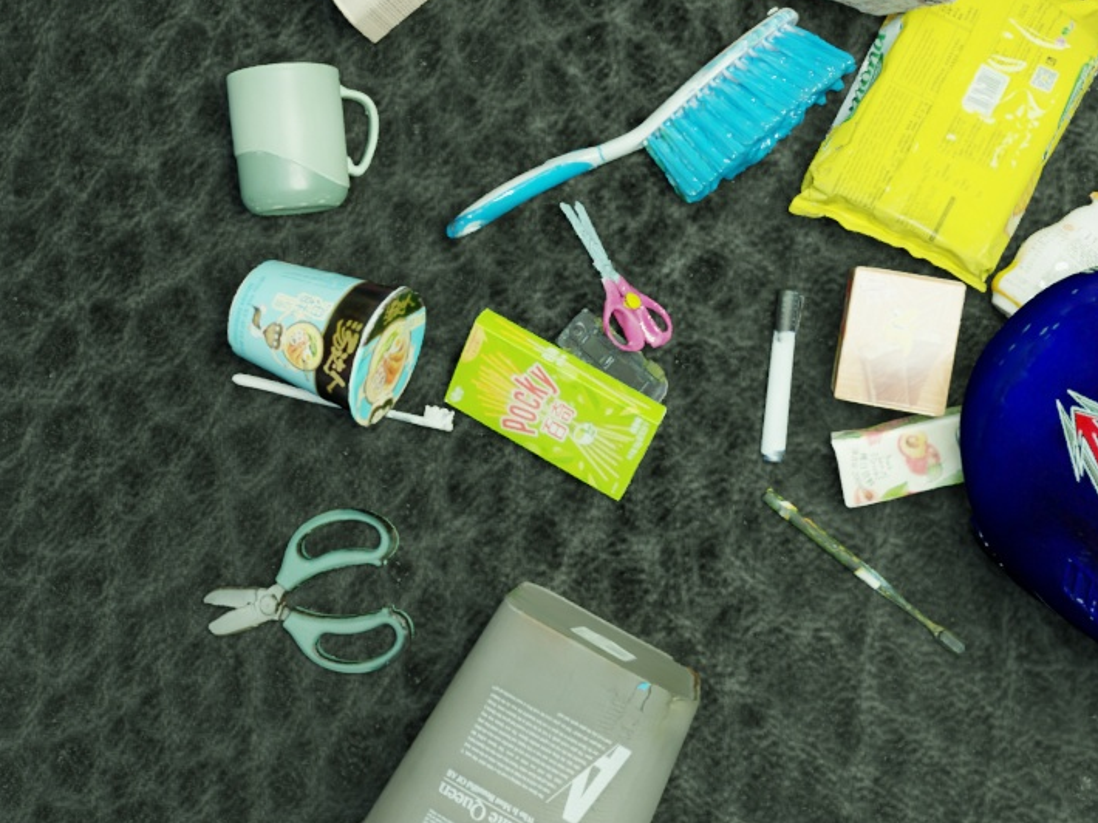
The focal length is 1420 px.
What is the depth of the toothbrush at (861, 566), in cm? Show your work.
Edge pixels: (764, 493), (964, 651)
Real size across the view ≈ 19.0 cm
Size in the image = √((964 − 764)² + (651 − 493)²) = 255 px
Depth = focal length × real size / size in the image = 1420 × 19.0 / 255 = 105.8 cm
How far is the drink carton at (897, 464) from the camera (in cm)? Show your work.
Edge pixels: (838, 472), (959, 446)
Real size across the view ≈ 9.0 cm
Size in the image = √((959 − 838)² + (472 − 446)²) = 124 px
Depth = focal length × real size / size in the image = 1420 × 9.0 / 124 = 103.1 cm
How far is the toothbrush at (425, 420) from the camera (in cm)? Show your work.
Edge pixels: (234, 374), (454, 421)
Real size across the view ≈ 17.6 cm
Size in the image = √((454 − 234)² + (421 − 374)²) = 225 px
Depth = focal length × real size / size in the image = 1420 × 17.6 / 225 = 111.1 cm
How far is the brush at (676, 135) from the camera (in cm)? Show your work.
Edge pixels: (450, 238), (798, 19)
Real size across the view ≈ 30.7 cm
Size in the image = √((798 − 450)² + (238 − 19)²) = 411 px
Depth = focal length × real size / size in the image = 1420 × 30.7 / 411 = 106.1 cm
